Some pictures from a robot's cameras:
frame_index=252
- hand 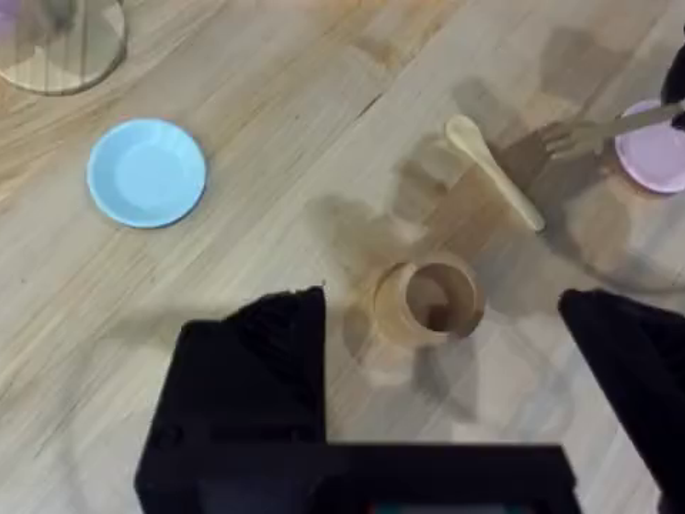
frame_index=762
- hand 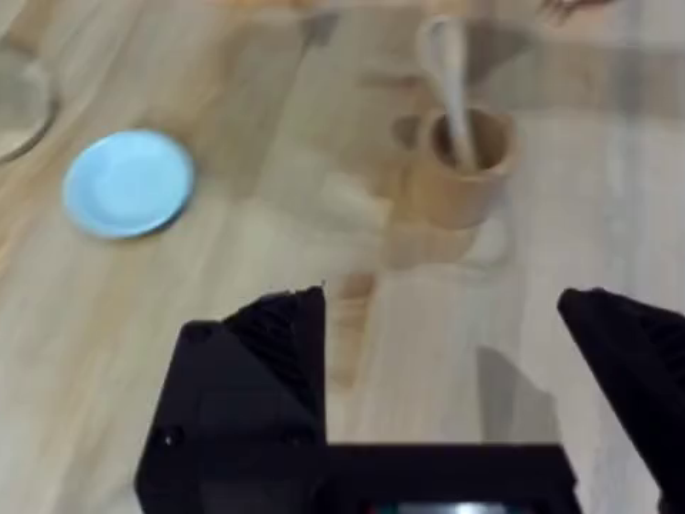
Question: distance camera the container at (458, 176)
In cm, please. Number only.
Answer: 28.9

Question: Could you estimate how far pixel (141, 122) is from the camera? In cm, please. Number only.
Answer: 36.4

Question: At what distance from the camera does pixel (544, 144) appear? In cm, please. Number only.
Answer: 37.0

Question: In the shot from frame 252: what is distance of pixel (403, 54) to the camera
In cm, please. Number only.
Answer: 42.1

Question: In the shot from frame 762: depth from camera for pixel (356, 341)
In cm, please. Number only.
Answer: 30.7

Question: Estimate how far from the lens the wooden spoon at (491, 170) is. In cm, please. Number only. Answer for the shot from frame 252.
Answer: 40.7

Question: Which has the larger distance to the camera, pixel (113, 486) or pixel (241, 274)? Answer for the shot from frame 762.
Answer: pixel (241, 274)

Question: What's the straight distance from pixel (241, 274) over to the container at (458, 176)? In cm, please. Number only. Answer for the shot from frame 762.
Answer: 14.2

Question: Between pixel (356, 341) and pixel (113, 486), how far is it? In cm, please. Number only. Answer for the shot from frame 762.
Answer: 15.2

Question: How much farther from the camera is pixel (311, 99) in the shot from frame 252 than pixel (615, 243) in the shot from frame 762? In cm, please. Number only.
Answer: 5.9

